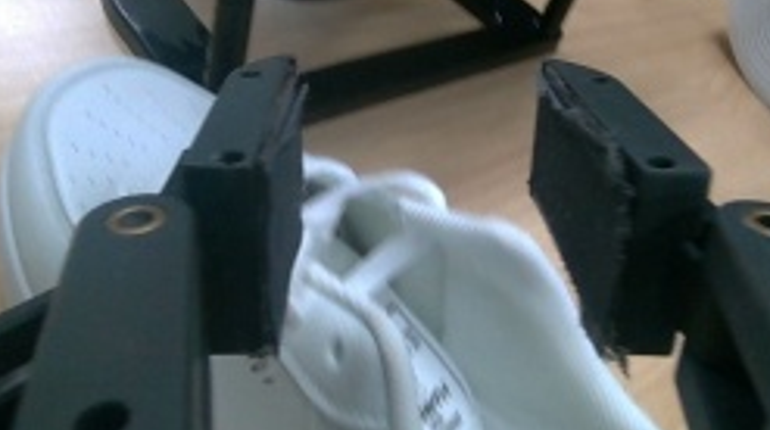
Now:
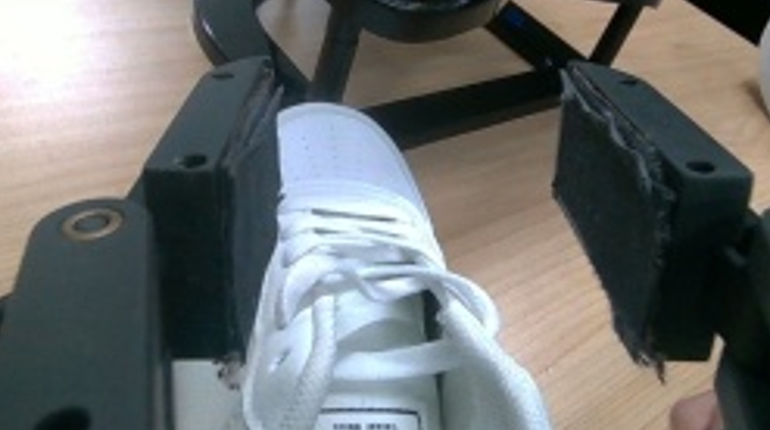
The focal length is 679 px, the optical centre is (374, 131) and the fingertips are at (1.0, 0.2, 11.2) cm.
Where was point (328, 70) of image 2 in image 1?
[223, 34]
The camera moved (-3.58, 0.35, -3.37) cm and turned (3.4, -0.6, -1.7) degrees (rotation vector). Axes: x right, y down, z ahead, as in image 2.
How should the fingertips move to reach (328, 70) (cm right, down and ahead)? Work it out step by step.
In image 1: (223, 34)
Lens distortion: small
Without the rotation = (223, 34) rotated by (-3.4, 0.6, 1.7) degrees = (234, 71)
Shift in x = 234 − 328 = -94 px
Pixels from centre = 234 − 374 = -140 px
Depth = (focal length × move right − pixels from centre × move ahead) ÷ shift = (679 × (-3.58) − (-140) × (-3.37)) ÷ (-94) = (-2430.82 − 471.8) ÷ (-94) = -2902.62 ÷ (-94) = 30.9 cm
Right of the camera = (x − centre x) × depth ÷ focal length = (328 − 374) × 30.9 ÷ 679 = -2.1 cm
Down from the camera = (y − centre y) × depth ÷ focal length = (70 − 131) × 30.9 ÷ 679 = -2.8 cm
From the fingertips = (right, down, depth) − fingertips = (-2.1, -2.8, 30.9) − (1.0, 0.2, 11.2) = (-3.1, -3.0, 19.7) cm
Between the fingers? no
